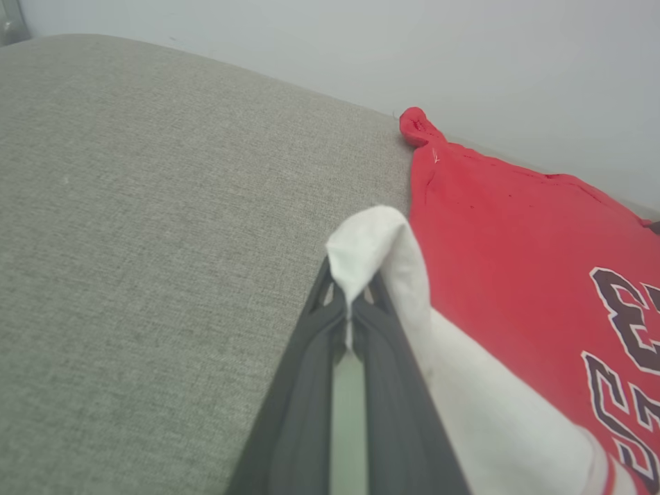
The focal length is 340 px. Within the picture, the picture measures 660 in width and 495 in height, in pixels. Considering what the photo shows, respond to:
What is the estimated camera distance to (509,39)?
18.32 inches

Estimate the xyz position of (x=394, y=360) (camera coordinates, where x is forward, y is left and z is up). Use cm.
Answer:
(6.6, -1.3, -2.2)

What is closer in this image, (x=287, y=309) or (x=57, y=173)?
(x=287, y=309)

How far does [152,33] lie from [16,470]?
0.67m

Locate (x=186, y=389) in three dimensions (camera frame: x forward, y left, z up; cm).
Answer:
(13.8, 5.6, -5.5)

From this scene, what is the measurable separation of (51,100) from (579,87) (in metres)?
0.65

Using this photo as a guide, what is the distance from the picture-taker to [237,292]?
17.0 cm

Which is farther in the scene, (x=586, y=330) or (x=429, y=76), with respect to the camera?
(x=429, y=76)

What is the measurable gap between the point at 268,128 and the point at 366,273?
0.778 feet

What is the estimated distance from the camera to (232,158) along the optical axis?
241mm

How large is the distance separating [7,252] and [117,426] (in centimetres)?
10.0

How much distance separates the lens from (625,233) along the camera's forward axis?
0.978ft

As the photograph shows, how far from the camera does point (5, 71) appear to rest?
272mm

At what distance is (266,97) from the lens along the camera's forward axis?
336 mm

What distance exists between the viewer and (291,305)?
0.561 ft

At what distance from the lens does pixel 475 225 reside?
9.84 inches

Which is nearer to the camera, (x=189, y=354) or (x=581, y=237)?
(x=189, y=354)

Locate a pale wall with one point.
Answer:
(405,53)
